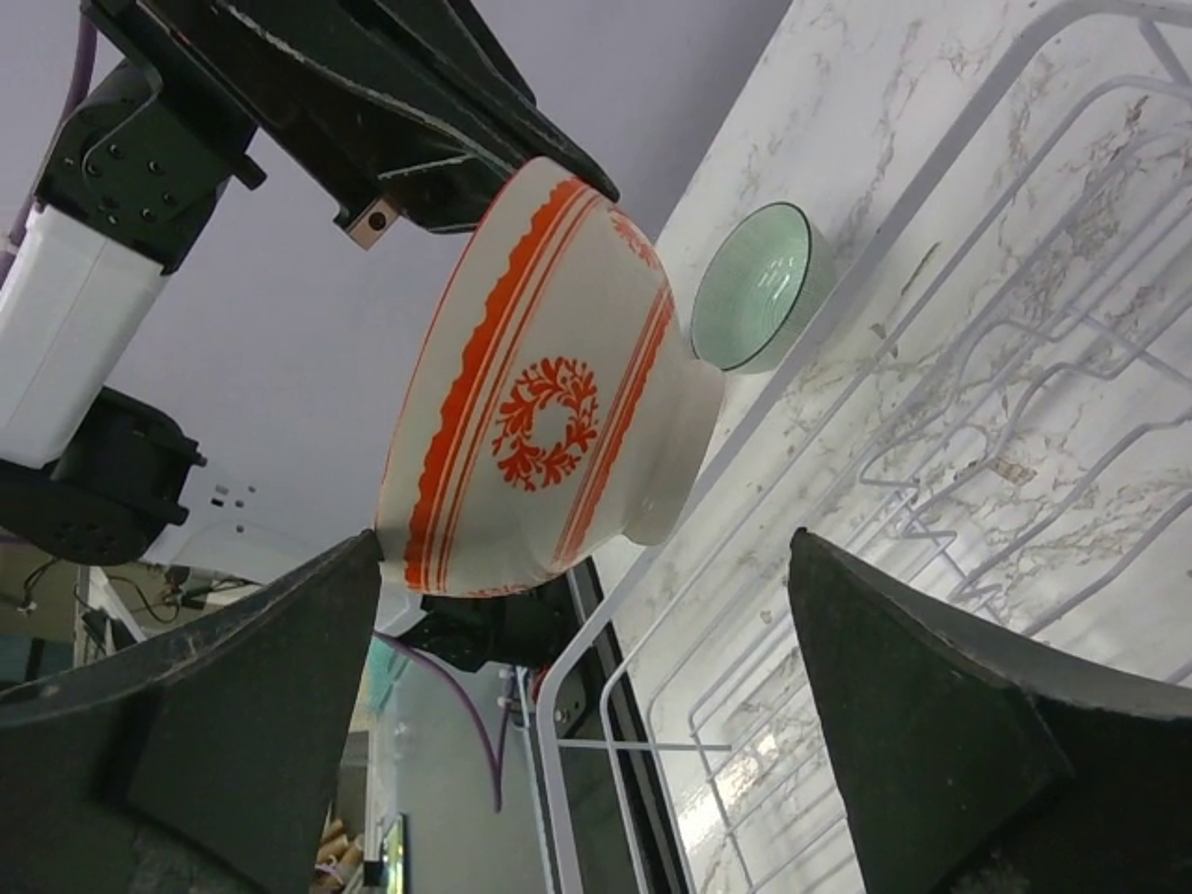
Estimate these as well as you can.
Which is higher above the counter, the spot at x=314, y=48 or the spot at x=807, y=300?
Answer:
The spot at x=314, y=48
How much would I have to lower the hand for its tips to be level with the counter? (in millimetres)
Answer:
241 mm
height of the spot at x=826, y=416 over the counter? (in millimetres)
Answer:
0 mm
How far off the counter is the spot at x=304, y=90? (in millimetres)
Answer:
320 mm
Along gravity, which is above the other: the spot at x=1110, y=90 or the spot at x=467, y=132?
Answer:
The spot at x=467, y=132
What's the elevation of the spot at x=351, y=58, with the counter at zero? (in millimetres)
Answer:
311 mm
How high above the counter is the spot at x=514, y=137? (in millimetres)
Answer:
269 mm
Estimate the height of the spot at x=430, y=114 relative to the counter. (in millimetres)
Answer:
290 mm
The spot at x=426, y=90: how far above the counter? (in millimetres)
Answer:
292 mm
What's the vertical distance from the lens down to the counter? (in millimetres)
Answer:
308 mm
